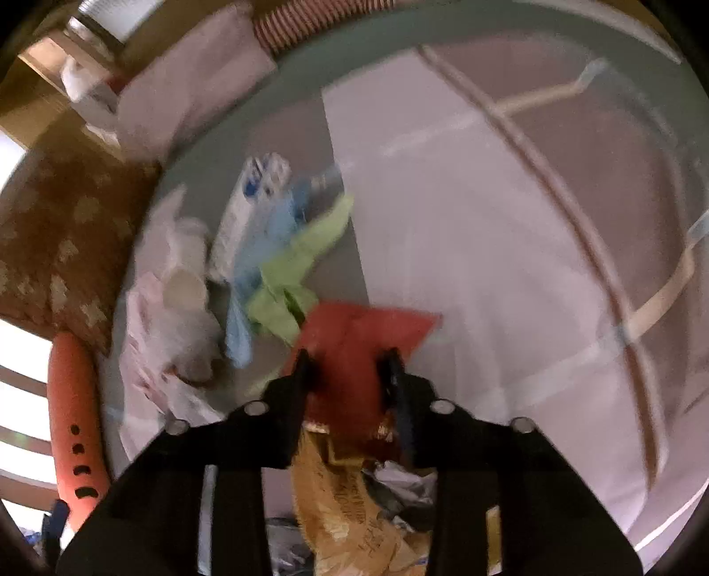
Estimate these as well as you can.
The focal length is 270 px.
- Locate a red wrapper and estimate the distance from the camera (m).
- column 354, row 336, 0.12 meters
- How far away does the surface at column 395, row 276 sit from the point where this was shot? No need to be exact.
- 0.17 meters.
